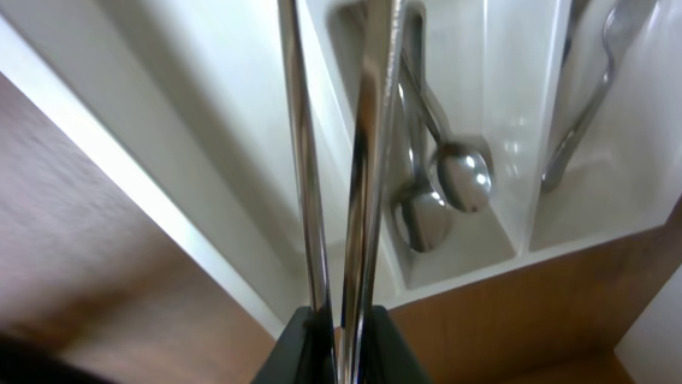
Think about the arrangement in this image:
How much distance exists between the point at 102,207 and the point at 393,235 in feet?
0.671

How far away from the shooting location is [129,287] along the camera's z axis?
324 mm

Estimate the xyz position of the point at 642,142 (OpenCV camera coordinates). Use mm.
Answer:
(220, -36, 279)

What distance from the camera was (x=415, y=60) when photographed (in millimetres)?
221

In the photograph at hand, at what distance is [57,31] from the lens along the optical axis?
0.147m

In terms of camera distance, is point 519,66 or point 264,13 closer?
point 264,13

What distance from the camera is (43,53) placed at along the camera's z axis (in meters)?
0.140

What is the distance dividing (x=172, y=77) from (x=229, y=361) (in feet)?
1.194

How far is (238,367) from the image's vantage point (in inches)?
18.66

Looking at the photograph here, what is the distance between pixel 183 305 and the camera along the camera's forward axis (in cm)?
35.6

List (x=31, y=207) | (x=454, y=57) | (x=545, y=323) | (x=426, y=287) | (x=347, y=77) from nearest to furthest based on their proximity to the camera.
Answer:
(x=347, y=77) < (x=454, y=57) < (x=31, y=207) < (x=426, y=287) < (x=545, y=323)

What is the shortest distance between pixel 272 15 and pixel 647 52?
0.231 meters

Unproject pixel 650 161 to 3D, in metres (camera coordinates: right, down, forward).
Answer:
(0.227, -0.022, 0.281)

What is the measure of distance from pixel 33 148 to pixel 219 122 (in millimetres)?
106

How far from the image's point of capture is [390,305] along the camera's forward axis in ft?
1.053

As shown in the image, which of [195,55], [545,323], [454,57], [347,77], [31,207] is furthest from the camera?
[545,323]

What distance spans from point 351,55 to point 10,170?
0.692 feet

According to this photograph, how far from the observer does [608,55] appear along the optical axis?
237 mm

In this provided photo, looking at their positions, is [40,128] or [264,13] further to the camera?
[40,128]

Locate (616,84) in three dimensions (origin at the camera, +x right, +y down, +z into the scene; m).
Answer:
(0.184, -0.072, 0.256)

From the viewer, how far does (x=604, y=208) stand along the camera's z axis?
30.9cm

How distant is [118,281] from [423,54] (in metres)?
0.287

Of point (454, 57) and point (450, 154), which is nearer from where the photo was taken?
point (454, 57)
